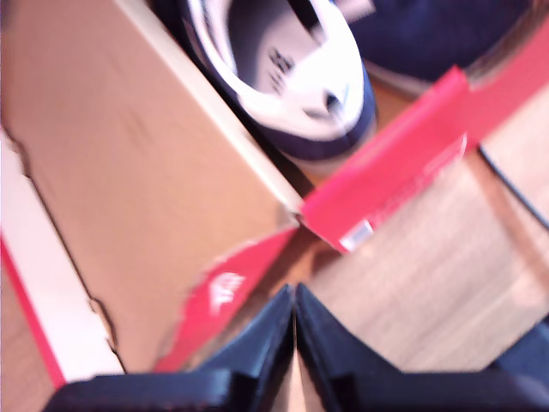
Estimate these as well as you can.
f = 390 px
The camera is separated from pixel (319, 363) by 8 centimetres.
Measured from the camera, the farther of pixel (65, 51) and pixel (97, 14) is pixel (65, 51).
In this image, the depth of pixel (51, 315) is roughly 28 centimetres.
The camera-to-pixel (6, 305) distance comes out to 35 centimetres.
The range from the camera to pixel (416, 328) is 24 centimetres.
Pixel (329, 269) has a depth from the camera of 26 centimetres.
